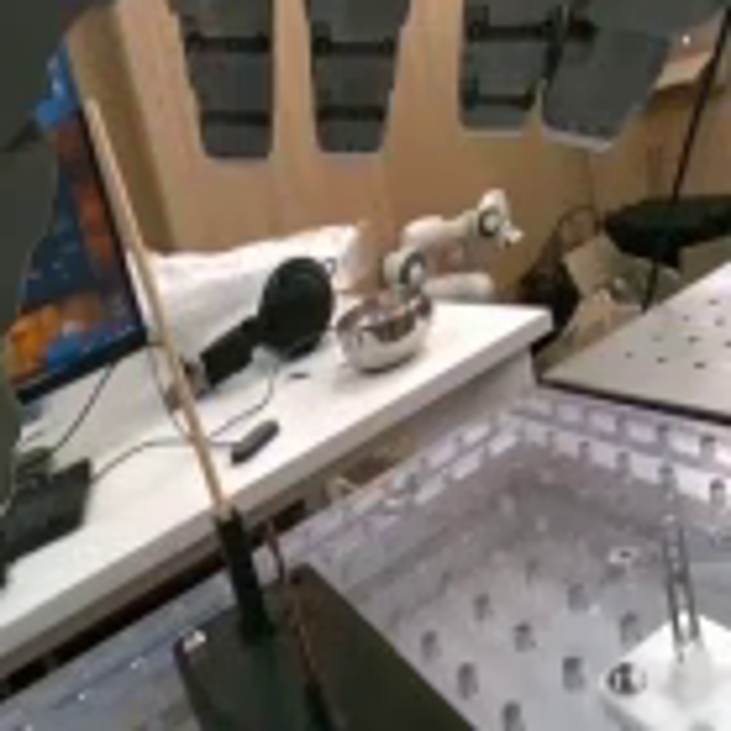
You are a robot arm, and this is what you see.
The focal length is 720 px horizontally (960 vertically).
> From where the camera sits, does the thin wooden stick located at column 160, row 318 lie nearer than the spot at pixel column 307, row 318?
Yes
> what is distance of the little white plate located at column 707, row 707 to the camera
19.7 centimetres
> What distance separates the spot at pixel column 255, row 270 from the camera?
110.5 centimetres
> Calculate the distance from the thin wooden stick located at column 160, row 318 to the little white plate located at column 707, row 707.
20.9 centimetres
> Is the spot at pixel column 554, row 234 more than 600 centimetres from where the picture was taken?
No
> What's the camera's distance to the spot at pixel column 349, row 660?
26.4 centimetres
